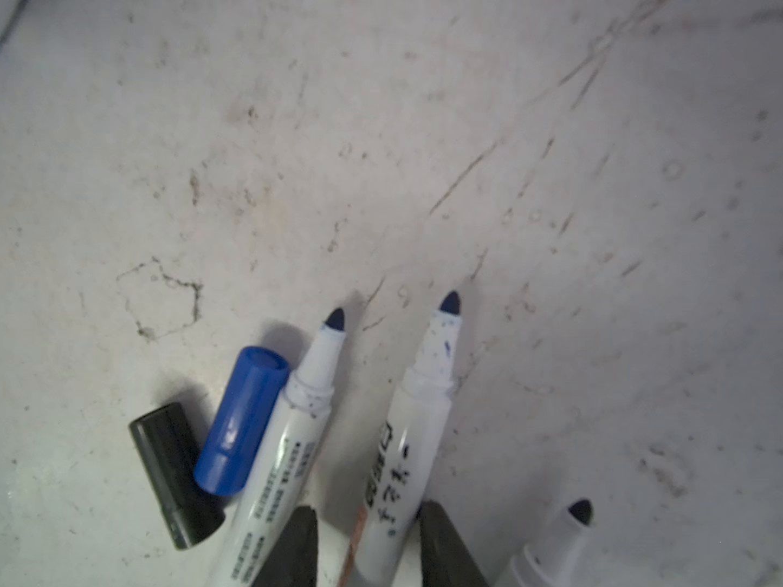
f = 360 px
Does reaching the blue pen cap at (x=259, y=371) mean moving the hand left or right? left
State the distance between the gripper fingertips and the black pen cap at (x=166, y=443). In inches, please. 2.2 in
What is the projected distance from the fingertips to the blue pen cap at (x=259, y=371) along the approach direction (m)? 0.012 m
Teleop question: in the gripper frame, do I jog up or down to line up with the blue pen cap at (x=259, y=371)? up
